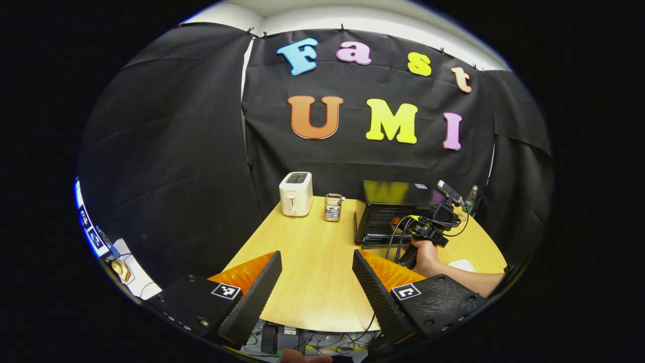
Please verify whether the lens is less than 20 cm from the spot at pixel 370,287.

Yes

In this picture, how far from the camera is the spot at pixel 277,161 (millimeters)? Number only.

888

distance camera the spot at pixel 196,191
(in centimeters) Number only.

56.4

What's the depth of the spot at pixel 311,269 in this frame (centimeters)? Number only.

39.4

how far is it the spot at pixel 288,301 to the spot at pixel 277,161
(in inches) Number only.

31.1

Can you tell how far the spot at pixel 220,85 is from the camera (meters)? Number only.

0.520

